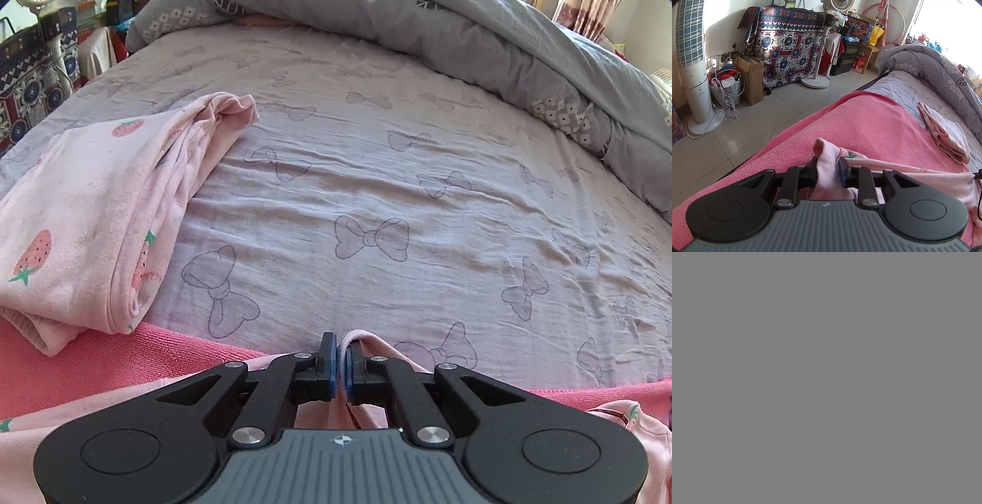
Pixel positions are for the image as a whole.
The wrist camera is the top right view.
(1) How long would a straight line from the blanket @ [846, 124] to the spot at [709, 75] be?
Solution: Looks like 962 mm.
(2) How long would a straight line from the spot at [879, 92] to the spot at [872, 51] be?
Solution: Looks like 1784 mm.
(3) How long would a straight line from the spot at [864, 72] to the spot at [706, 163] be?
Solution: Looks like 2157 mm.
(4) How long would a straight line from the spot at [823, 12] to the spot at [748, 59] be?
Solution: Looks like 772 mm.
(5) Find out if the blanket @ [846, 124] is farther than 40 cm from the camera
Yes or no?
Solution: no
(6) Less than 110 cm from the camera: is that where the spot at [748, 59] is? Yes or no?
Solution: yes
